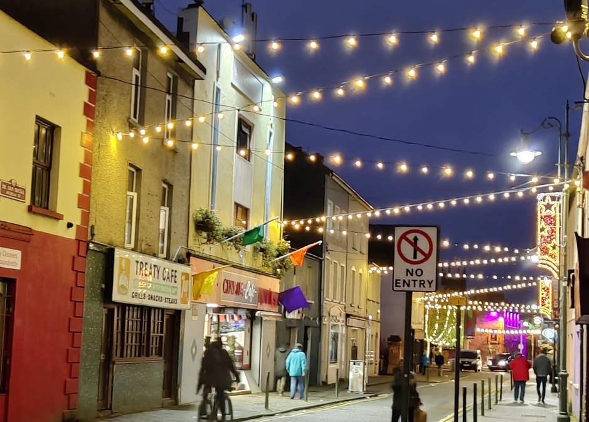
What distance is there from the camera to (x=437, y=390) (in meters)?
34.7

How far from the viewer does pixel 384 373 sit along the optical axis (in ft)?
171

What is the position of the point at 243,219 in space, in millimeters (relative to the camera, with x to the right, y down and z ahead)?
(-1625, 258, 26906)

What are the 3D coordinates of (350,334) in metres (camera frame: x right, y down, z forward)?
(2.83, 6.19, 42.66)

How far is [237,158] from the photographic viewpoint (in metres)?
25.9

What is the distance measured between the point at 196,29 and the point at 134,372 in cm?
941

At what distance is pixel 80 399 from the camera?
651 inches

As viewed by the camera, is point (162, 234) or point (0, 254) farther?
point (162, 234)

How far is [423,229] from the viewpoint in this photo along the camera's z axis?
9562 millimetres

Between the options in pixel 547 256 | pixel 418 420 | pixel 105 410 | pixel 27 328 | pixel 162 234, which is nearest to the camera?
pixel 418 420

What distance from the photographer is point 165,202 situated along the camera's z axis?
833 inches

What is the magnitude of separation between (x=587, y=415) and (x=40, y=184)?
11.6 meters

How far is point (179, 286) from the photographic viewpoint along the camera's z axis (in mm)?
20875

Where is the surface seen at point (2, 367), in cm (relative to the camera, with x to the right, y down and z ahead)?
(-491, 262, 1430)

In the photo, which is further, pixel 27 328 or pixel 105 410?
pixel 105 410

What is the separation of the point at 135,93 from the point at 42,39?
4.00 m

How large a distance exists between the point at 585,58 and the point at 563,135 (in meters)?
12.6

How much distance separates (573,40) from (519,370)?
1818 cm

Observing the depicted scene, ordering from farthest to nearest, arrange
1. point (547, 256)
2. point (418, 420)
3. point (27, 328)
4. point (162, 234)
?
point (547, 256) → point (162, 234) → point (27, 328) → point (418, 420)

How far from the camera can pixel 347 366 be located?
41.3m

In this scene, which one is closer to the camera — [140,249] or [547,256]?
[140,249]

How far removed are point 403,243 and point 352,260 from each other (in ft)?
110

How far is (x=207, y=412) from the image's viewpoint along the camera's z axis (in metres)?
16.3
